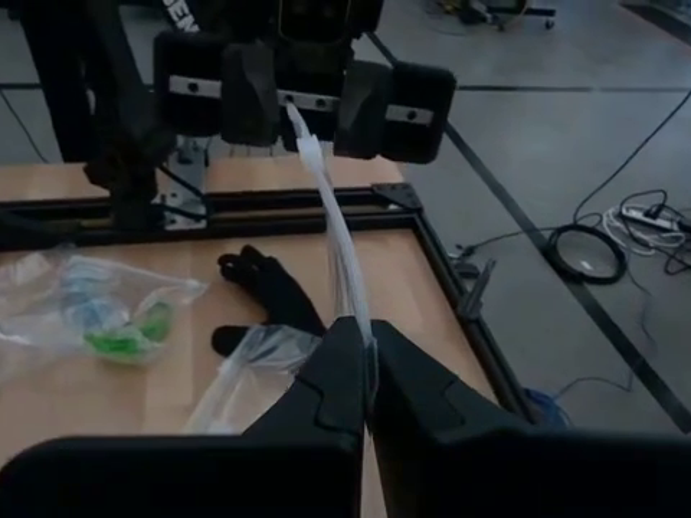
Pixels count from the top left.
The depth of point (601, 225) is 77.7 inches.
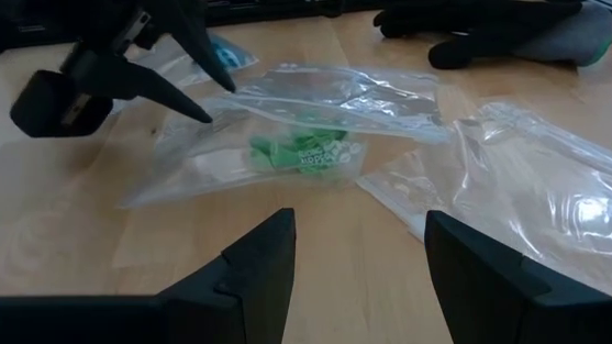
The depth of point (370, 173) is 9.3 inches.
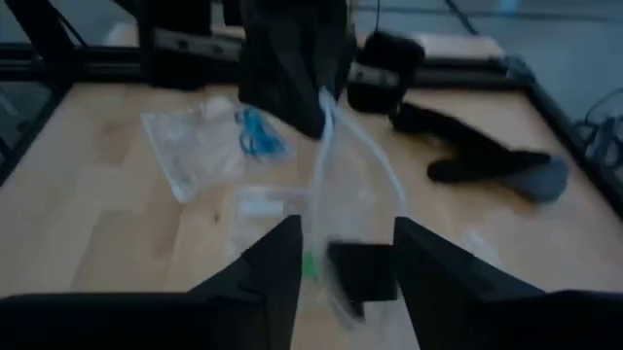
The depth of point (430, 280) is 3.0 inches.
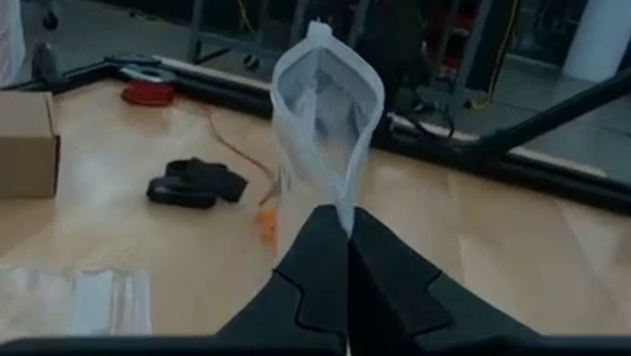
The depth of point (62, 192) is 15.9 inches.
